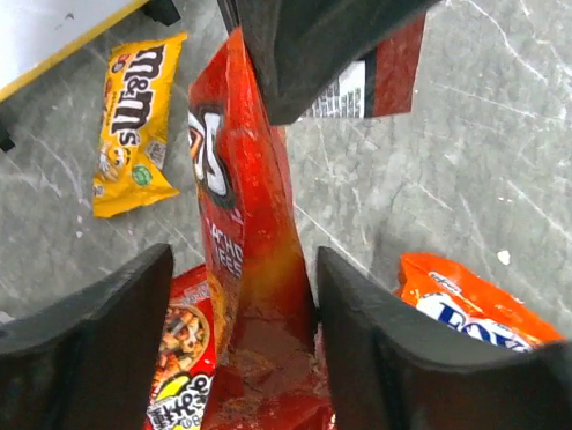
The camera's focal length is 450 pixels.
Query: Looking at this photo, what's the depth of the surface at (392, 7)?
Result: Roughly 3.8 in from the viewpoint.
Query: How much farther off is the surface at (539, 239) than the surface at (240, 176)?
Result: By about 9.4 in.
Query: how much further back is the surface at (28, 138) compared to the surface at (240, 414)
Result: Roughly 6.5 in farther from the camera.
